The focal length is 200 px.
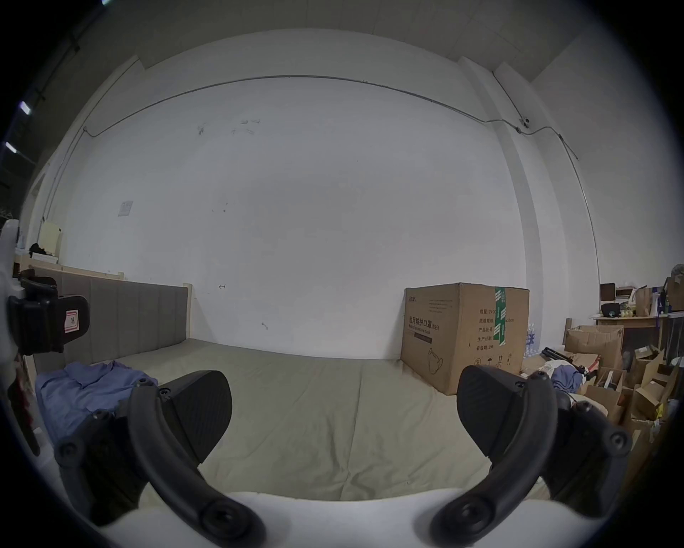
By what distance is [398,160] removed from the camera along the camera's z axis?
147.3cm

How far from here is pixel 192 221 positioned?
1.251 metres

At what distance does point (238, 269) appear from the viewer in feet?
4.133

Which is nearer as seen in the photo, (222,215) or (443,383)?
(443,383)

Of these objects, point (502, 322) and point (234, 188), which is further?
point (234, 188)

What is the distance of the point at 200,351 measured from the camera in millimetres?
937

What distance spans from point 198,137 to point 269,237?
1366mm

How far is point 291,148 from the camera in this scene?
139.5cm

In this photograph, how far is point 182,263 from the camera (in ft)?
3.968

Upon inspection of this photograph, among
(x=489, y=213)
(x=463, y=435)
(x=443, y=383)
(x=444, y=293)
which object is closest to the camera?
(x=463, y=435)

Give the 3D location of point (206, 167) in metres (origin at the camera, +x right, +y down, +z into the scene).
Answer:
(-1.132, -0.896, 1.303)

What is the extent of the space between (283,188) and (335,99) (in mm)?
1159

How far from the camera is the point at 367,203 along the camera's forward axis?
1.404 meters

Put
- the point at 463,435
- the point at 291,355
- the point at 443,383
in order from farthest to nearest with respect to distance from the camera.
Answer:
the point at 291,355 > the point at 443,383 > the point at 463,435

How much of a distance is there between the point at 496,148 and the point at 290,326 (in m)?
2.894

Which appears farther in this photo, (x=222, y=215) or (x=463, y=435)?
(x=222, y=215)

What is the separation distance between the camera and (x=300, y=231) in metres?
1.333

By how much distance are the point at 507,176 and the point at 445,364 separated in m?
2.222

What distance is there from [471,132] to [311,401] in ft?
9.203

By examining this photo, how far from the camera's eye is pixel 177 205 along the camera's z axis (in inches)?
48.98

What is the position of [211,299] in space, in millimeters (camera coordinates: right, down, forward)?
(-898, 176, 1213)

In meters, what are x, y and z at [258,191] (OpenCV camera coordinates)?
(-0.607, -0.605, 1.330)

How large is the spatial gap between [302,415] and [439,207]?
5.340 feet
